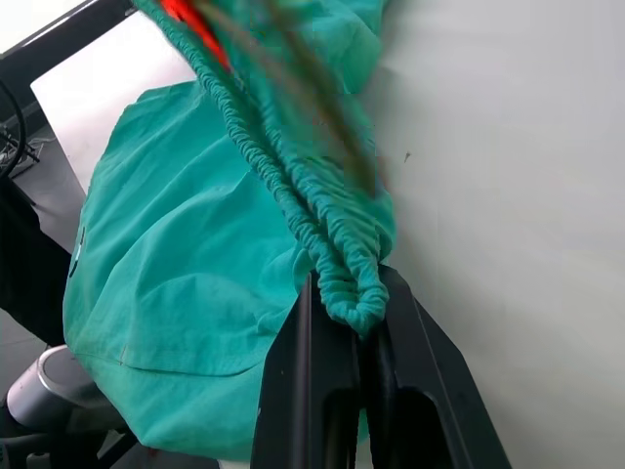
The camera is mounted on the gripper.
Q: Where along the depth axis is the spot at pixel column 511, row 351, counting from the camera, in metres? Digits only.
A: 0.127
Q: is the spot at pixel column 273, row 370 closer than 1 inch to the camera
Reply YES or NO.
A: NO
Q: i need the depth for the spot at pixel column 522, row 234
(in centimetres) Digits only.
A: 14.9
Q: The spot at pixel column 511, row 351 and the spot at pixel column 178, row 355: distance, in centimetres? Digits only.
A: 11.2
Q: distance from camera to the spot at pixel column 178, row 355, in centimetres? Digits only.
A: 13.2
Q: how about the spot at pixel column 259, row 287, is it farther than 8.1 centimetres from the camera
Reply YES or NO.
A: YES
